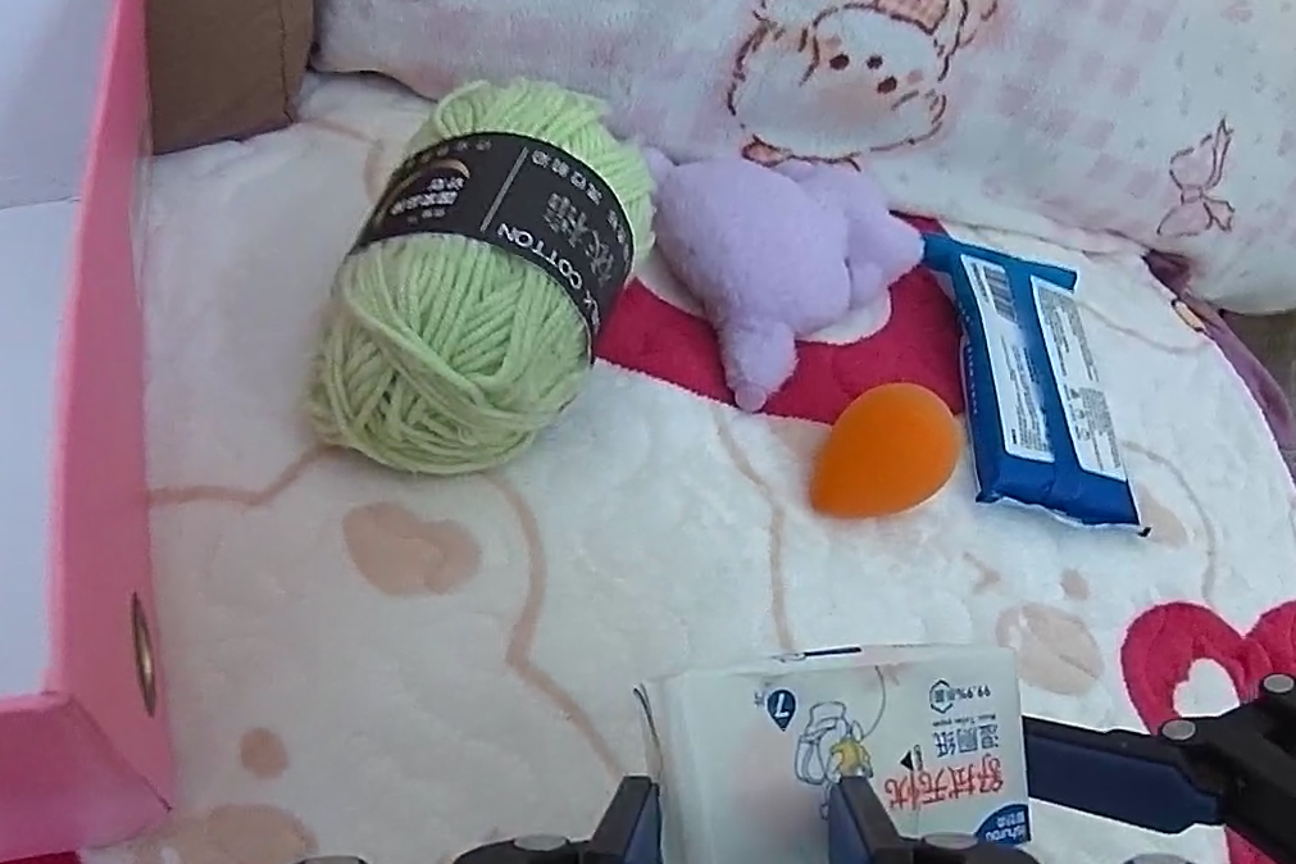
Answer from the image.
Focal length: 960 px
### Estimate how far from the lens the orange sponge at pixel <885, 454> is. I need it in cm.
29

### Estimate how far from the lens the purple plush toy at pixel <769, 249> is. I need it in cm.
30

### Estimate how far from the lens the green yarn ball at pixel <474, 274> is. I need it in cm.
21

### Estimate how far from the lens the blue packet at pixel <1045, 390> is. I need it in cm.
35

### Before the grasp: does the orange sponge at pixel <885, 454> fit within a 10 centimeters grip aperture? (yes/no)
Yes.

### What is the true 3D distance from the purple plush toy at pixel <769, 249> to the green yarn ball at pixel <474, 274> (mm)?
125

